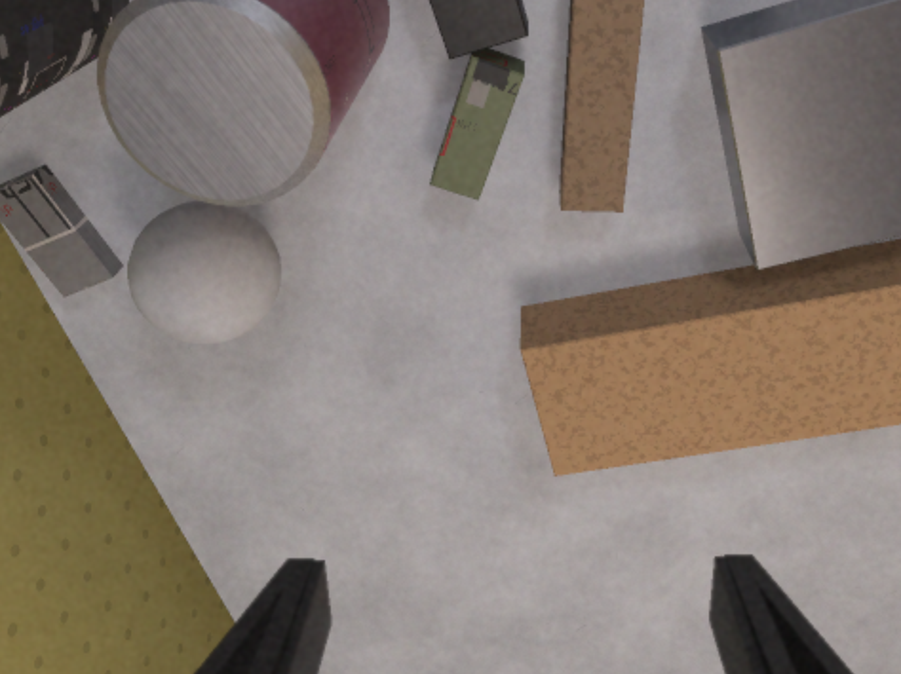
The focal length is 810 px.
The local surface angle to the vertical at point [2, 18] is 0 degrees.
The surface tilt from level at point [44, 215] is 0 degrees.
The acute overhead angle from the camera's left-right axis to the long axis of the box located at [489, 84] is 73 degrees.
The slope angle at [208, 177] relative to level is 0 degrees.
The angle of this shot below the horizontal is 54 degrees.
